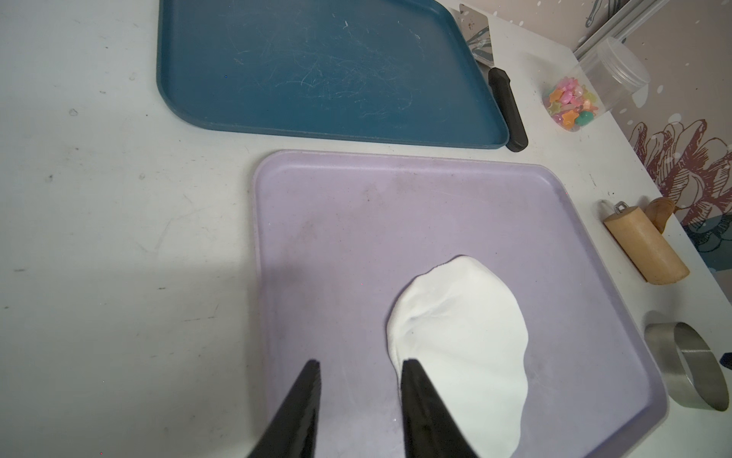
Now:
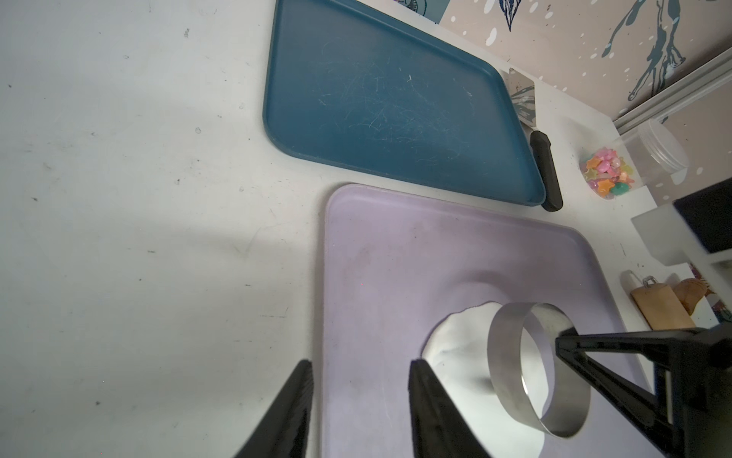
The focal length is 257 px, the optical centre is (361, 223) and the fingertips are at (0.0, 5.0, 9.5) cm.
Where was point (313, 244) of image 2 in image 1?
[243, 227]
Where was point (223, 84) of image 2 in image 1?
[104, 52]
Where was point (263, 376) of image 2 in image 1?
[193, 390]
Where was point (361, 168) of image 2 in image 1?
[295, 131]
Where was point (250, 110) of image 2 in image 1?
[145, 80]
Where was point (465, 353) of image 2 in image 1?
[436, 316]
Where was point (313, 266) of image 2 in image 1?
[245, 253]
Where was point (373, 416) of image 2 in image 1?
[335, 405]
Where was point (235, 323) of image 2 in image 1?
[149, 336]
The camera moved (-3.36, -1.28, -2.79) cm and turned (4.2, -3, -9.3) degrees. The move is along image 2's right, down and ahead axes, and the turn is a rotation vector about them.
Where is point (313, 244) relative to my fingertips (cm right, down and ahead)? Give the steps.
Same point in image 1: (243, 227)
Lens distortion: small
With the camera's turn undone = (243, 227) rotated by (-4.2, 3, 9.3) degrees = (258, 228)
Shift in x = 258 - 313 = -55 px
Pixels from centre = 258 - 361 = -103 px
Depth = (focal length * move right - pixels from centre * move ahead) / shift = (257 * (-3.36) - (-103) * (-2.79)) / (-55) = (-863.52 - 287.37) / (-55) = -1150.89 / (-55) = 20.9 cm
Right of the camera = (x - centre x) * depth / focal length = (313 - 361) * 20.9 / 257 = -3.9 cm
Down from the camera = (y - centre y) * depth / focal length = (244 - 223) * 20.9 / 257 = 1.7 cm
From the fingertips = (right, down, depth) - fingertips = (-3.9, 1.7, 20.9) - (0.0, 5.0, 9.5) = (-3.9, -3.3, 11.4) cm
Is that point where the fingertips would close? no
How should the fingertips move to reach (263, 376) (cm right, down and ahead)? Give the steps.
Same point in image 1: (193, 390)
Lens distortion: small
With the camera's turn undone = (193, 390) rotated by (-4.2, 3, 9.3) degrees = (178, 382)
Shift in x = 178 - 263 = -85 px
Pixels from centre = 178 - 361 = -183 px
Depth = (focal length * move right - pixels from centre * move ahead) / shift = (257 * (-3.36) - (-183) * (-2.79)) / (-85) = (-863.52 - 510.57) / (-85) = -1374.09 / (-85) = 16.2 cm
Right of the camera ≈ -6.2 cm
Down from the camera ≈ 9.0 cm
From the fingertips = (right, down, depth) - fingertips = (-6.2, 9.0, 16.2) - (0.0, 5.0, 9.5) = (-6.2, 4.0, 6.7) cm
Is that point where the fingertips would close? no
